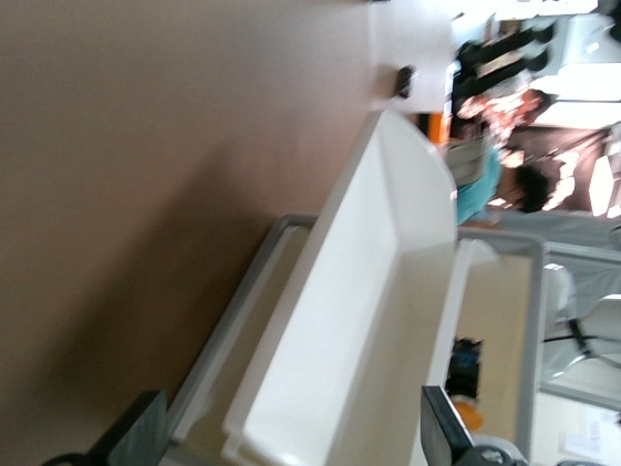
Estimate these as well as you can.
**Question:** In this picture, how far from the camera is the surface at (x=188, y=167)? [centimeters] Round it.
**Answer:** I'd say 37 centimeters.

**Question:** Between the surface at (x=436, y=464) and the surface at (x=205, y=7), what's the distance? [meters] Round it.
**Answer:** Around 0.37 meters.

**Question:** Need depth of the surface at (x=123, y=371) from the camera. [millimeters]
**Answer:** 334 millimeters from the camera.

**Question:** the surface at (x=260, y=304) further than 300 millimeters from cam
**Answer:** yes

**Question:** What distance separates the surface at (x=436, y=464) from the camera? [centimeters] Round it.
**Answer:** It's about 13 centimeters away.

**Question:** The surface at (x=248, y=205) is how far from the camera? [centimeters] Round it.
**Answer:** Roughly 45 centimeters from the viewpoint.

